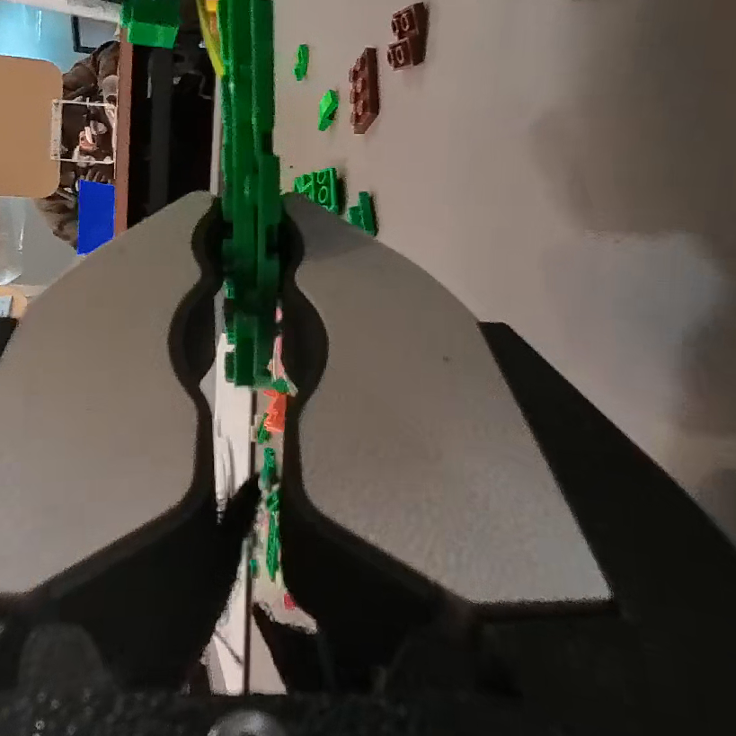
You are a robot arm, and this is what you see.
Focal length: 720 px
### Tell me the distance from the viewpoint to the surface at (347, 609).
7.7cm.

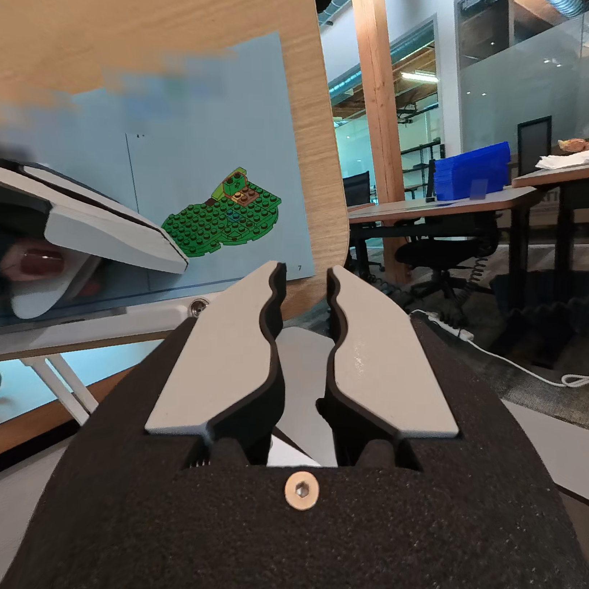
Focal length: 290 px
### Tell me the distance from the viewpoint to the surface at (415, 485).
5.0cm.

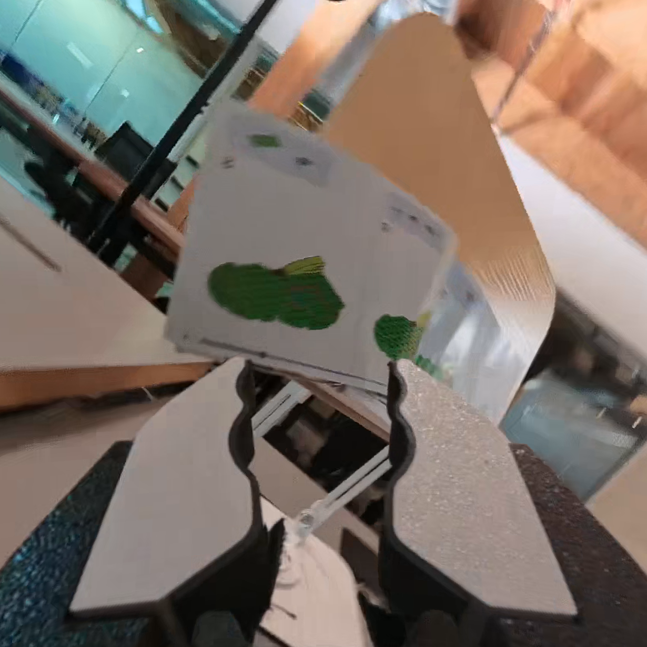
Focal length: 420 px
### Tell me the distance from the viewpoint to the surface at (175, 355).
48.9cm.

